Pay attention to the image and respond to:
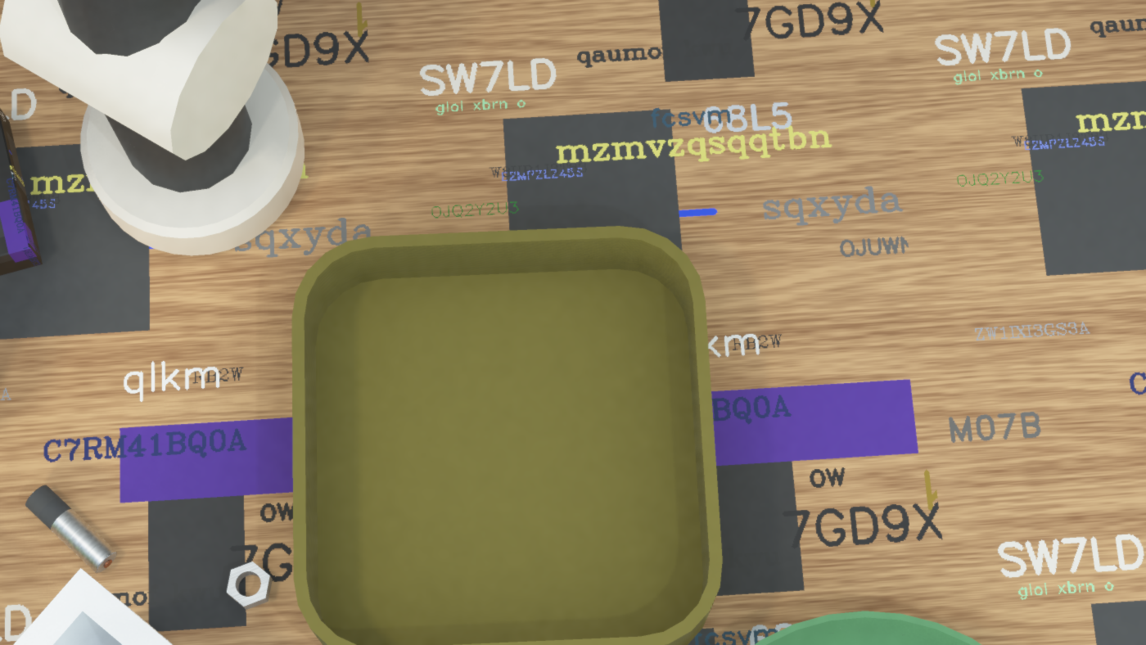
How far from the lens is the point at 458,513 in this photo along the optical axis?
105.2 cm

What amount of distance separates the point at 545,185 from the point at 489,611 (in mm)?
224

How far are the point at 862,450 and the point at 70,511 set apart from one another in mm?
392

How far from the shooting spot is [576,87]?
1122 mm

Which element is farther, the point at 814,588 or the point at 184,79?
the point at 814,588

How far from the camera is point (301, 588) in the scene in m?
0.992

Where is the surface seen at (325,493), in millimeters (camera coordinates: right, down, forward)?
(-123, 85, 1055)

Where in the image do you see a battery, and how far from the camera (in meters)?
(71, 529), 1.038 meters

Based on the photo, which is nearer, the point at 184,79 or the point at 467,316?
the point at 184,79

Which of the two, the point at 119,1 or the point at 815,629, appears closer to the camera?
the point at 119,1

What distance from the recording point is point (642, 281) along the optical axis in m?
1.087

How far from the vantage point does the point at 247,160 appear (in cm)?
107.2

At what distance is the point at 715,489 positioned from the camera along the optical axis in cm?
100.6

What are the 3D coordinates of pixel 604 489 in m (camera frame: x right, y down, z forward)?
(0.016, 0.083, 1.056)

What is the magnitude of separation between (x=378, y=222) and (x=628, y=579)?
8.88 inches

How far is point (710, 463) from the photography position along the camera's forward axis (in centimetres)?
101.0

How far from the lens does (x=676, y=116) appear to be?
111.7 centimetres

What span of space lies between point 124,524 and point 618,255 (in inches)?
10.99
